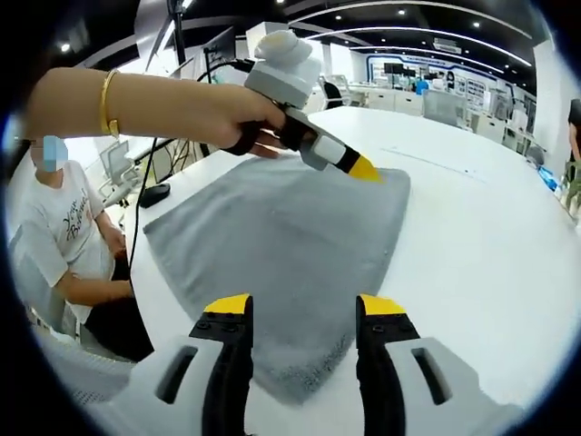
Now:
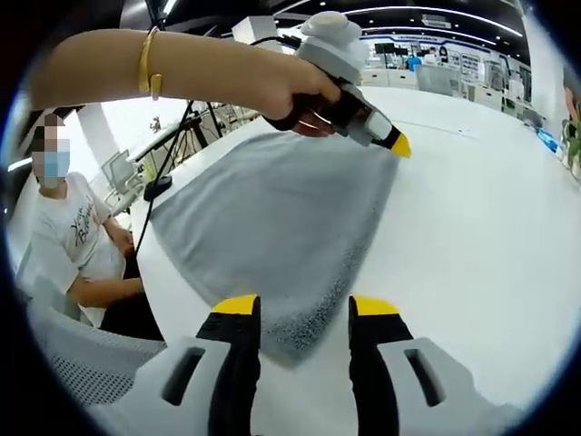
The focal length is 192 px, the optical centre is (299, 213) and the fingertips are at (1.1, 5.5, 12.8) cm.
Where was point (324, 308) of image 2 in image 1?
[330, 360]
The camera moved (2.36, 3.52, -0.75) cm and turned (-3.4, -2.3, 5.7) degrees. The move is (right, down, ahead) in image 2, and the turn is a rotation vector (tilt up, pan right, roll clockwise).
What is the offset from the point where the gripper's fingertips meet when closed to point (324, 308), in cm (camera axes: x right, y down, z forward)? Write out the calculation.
Match in image 1: (330, 360)
Lens distortion: too large to triangulate
Estimated depth: about 13.7 cm
Right of the camera: about 1.9 cm
Down from the camera: about 7.5 cm
Offset = (right, down, depth) - fingertips = (1.9, 7.5, 13.7) - (1.1, 5.5, 12.8) = (0.8, 2.0, 0.9) cm
Between the fingers? no
